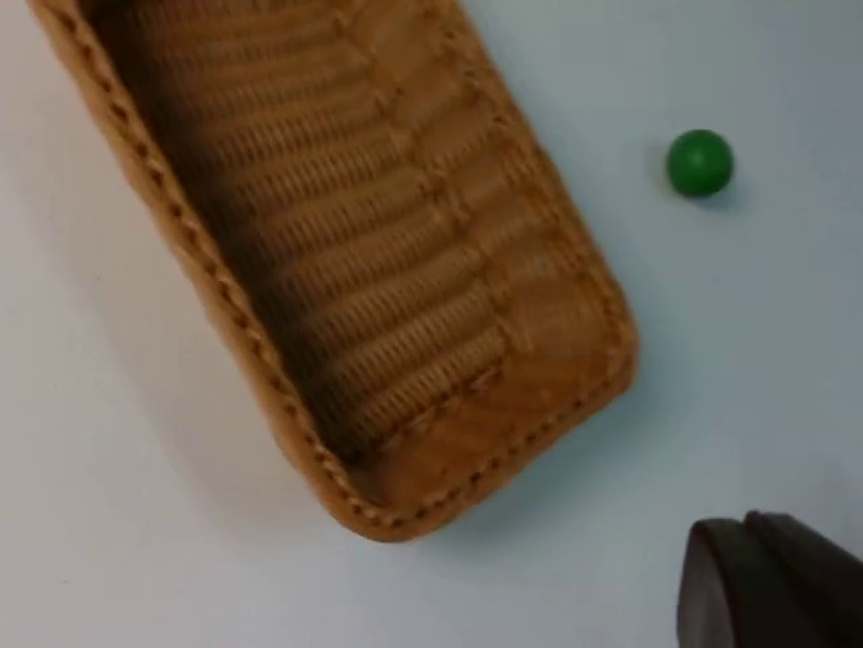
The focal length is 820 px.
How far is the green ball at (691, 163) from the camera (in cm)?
50.6
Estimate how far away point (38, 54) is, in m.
0.354
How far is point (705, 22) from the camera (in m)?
0.604
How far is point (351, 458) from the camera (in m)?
0.374
